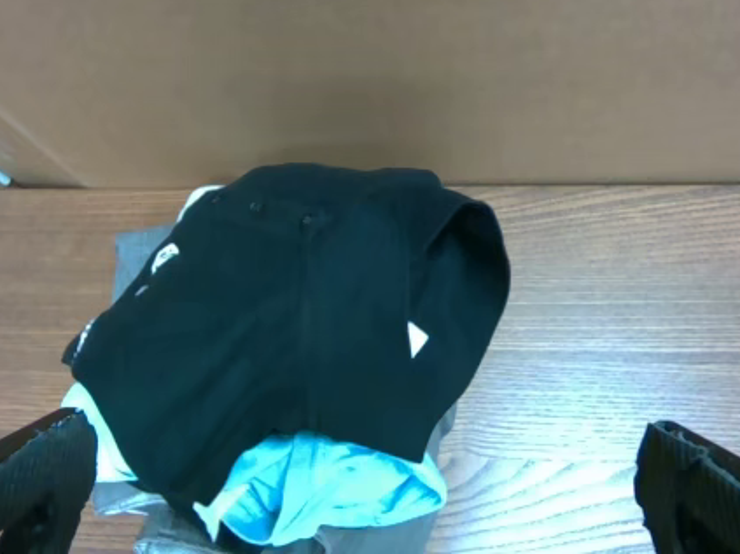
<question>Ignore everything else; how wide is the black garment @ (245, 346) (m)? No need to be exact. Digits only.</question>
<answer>0.25</answer>
